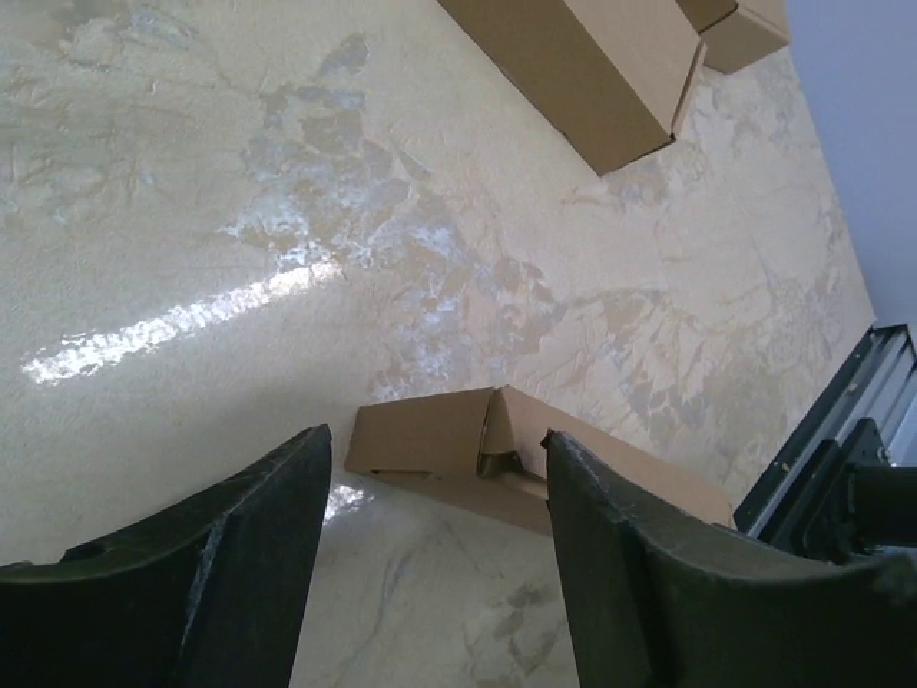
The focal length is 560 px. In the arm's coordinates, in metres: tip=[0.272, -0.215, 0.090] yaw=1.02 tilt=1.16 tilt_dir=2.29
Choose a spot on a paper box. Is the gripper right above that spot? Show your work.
Paper box: at (740, 29)
Spot straight below the gripper: (322, 452)
Gap right in the picture ≈ 0.279 m
Gap up in the picture ≈ 0.311 m
Picture right, in the arm's axes = (cos(yaw), sin(yaw)) = (cos(1.02), sin(1.02)) = (0.523, 0.852)
Picture up, in the arm's axes = (-sin(yaw), cos(yaw)) = (-0.852, 0.523)
Move = gap right * picture right + gap up * picture up = 0.279 * (0.523, 0.852) + 0.311 * (-0.852, 0.523) = (-0.119, 0.400) m
New position = tip + move = (0.272, -0.215) + (-0.119, 0.400) = (0.153, 0.185) m
Distance to move = sqrt((-0.119)^2 + 0.400^2) = 0.417 m
Lined up (within 0.02 m)? 0.417 >= 0.02, so no
